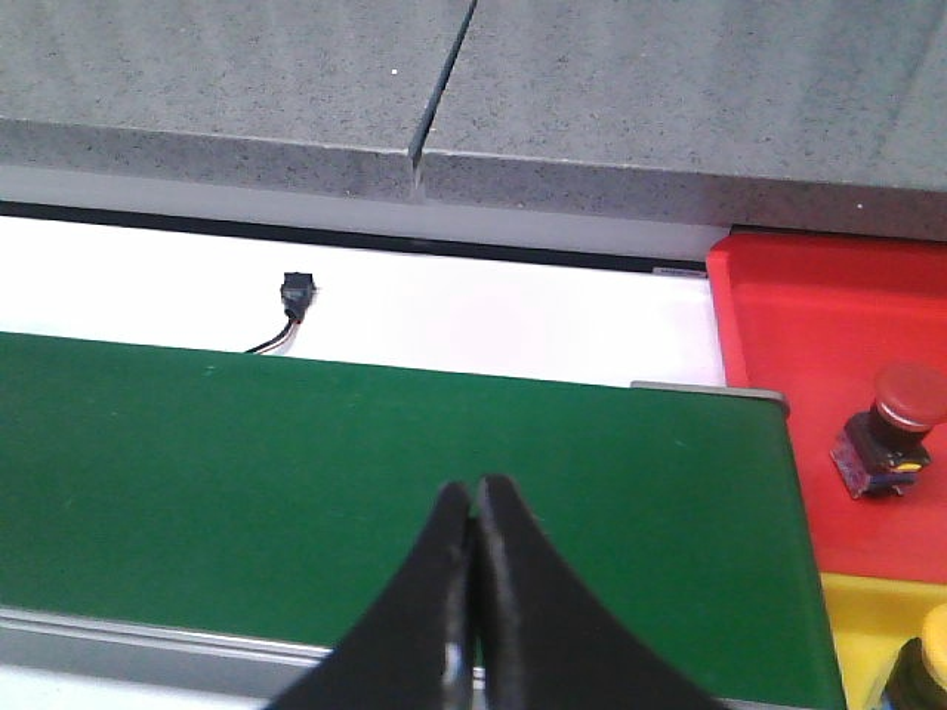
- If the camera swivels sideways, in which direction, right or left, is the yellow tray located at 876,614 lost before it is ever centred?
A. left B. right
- A.
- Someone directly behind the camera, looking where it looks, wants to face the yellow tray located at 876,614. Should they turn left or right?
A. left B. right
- B.
